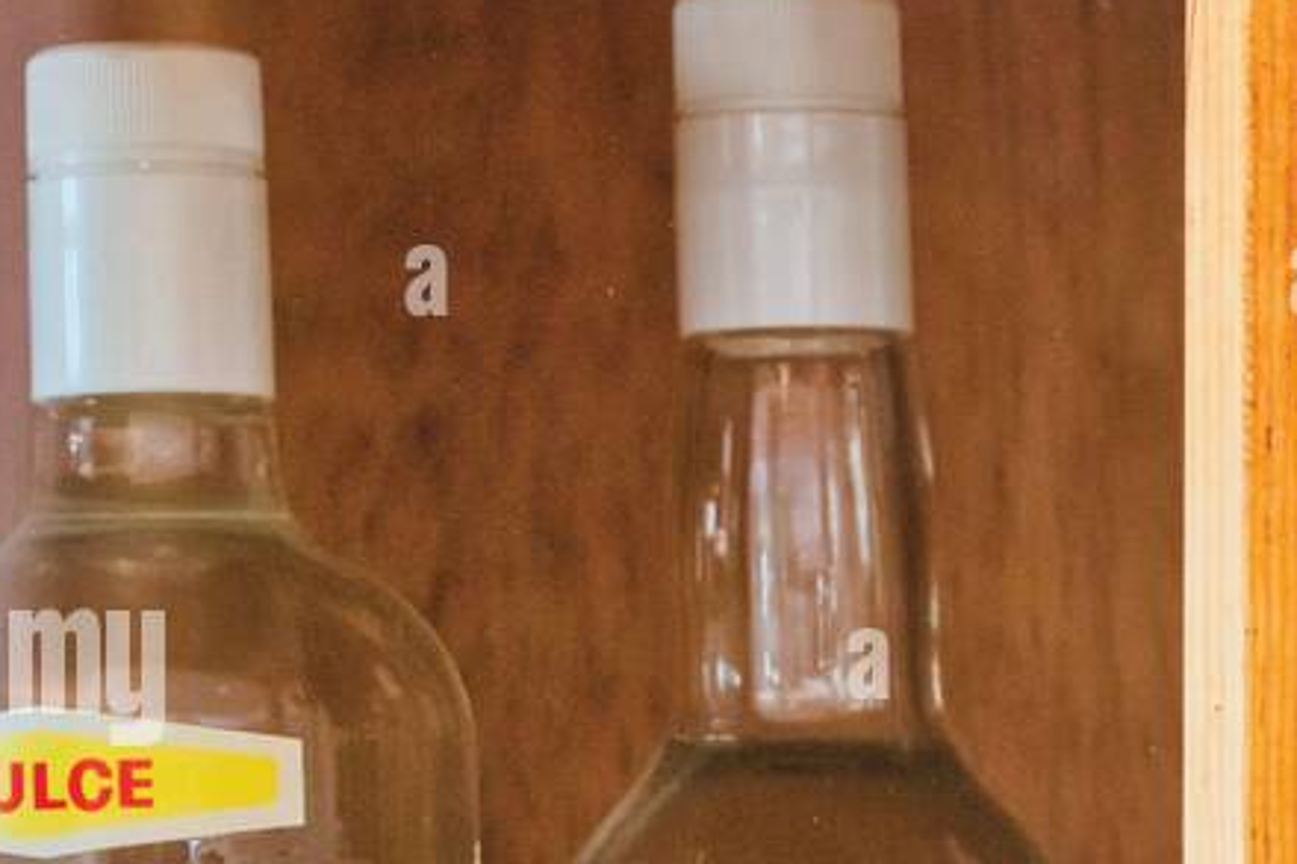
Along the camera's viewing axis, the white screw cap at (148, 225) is 916 mm out.
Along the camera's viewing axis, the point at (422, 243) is 992 mm out.
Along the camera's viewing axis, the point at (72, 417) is 932 mm out.
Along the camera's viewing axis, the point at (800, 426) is 950 mm out.
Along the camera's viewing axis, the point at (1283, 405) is 856 mm out.
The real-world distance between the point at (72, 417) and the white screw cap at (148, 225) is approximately 32 mm.
